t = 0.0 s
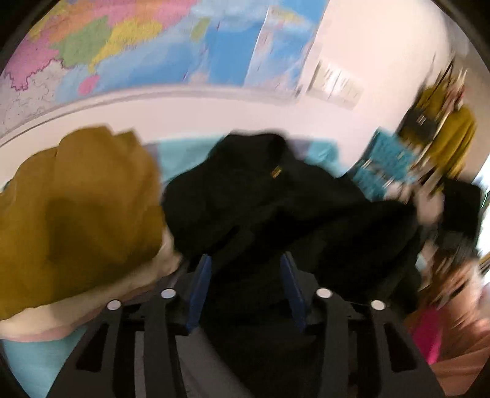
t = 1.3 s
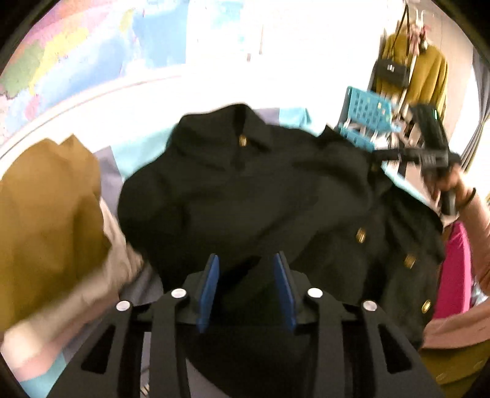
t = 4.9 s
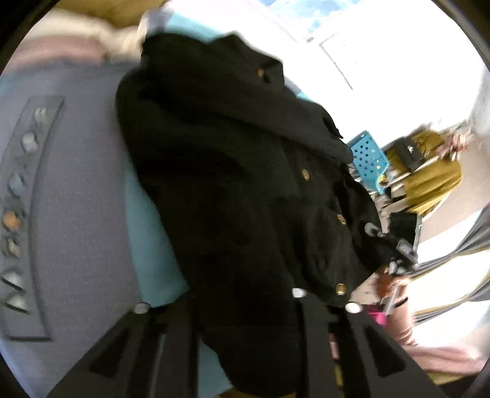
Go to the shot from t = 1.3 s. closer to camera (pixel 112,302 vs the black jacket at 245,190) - Pixel 112,302
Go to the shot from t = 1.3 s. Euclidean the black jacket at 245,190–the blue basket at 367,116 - 0.790m
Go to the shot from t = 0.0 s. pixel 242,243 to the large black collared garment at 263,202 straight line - 0.093m
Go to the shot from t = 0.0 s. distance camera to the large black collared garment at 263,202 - 0.312m
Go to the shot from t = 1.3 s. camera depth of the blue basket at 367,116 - 0.641m
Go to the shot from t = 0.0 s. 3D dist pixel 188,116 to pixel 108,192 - 0.211m
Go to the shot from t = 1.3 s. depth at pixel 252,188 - 0.244m
